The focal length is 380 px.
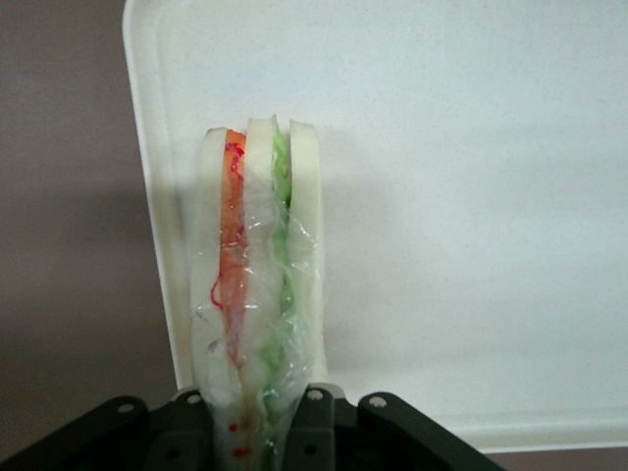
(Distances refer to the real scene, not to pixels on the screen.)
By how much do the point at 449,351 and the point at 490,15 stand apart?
178 millimetres

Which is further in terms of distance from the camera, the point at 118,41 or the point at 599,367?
the point at 599,367

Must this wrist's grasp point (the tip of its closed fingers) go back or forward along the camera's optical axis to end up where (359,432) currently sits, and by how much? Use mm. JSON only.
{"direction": "back", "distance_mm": 57}

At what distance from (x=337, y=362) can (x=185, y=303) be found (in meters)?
0.093

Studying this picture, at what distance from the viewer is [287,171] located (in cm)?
14.8

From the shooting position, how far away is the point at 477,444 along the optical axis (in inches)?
9.31

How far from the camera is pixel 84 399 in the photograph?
231 millimetres

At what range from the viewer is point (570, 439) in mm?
239

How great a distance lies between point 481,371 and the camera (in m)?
0.226

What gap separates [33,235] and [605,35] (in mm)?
308

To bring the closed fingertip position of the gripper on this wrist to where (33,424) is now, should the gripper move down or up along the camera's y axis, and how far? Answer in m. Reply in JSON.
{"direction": "down", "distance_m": 0.061}

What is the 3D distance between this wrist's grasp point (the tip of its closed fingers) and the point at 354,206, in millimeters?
86

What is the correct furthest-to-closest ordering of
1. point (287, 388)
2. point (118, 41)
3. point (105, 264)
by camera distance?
point (105, 264)
point (118, 41)
point (287, 388)

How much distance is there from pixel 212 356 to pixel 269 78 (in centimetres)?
13.5

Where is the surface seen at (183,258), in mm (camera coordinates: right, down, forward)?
(-73, 10, 206)

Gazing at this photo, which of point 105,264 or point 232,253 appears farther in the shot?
point 105,264

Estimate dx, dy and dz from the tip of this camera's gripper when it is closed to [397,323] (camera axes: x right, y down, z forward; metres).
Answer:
(0.059, -0.005, 0.054)

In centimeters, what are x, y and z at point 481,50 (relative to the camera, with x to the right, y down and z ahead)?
(8.0, -9.2, 18.3)

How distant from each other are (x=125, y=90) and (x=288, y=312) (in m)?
0.146

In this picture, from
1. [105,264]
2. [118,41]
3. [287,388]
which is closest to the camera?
[287,388]

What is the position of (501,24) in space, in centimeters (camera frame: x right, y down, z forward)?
(8.8, -10.3, 18.0)

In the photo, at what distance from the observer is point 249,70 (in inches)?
7.22

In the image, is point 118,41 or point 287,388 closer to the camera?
point 287,388

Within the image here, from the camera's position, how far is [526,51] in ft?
0.602

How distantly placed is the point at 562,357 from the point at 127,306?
0.842 ft

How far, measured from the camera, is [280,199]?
135 mm

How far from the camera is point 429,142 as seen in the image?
0.193m
